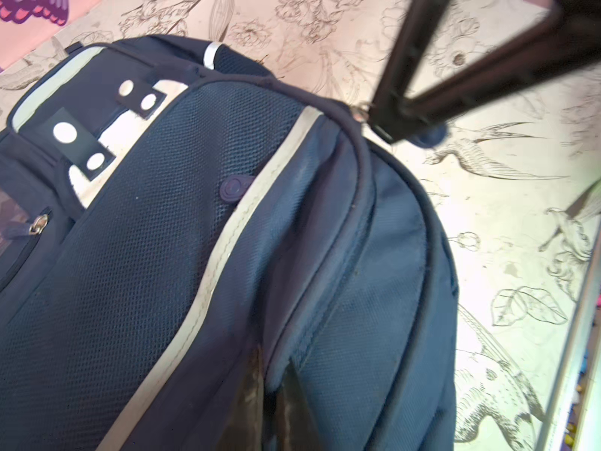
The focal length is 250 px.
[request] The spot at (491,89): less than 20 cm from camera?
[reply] Yes.
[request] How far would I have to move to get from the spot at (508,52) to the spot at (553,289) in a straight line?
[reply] 25.8 cm.
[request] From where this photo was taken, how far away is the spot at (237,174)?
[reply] 11.9 cm.
